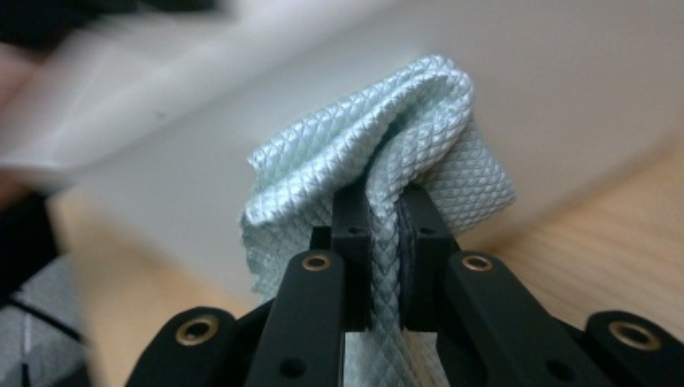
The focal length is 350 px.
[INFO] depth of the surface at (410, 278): 3.0 in
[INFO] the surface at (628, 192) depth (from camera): 7.5 in
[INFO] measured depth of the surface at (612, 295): 6.3 in
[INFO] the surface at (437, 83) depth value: 3.7 in
